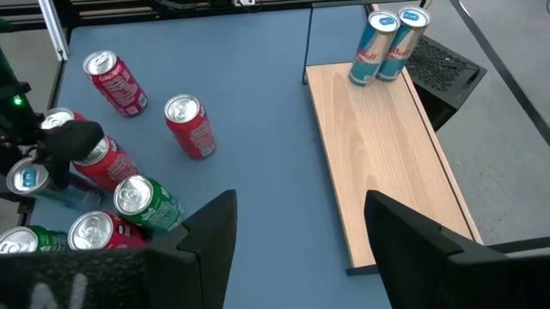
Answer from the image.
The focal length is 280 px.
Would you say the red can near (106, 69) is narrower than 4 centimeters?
no
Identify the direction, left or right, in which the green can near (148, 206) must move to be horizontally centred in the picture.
right
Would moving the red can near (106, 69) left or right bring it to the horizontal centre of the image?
right
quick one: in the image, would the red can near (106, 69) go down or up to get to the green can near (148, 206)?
down
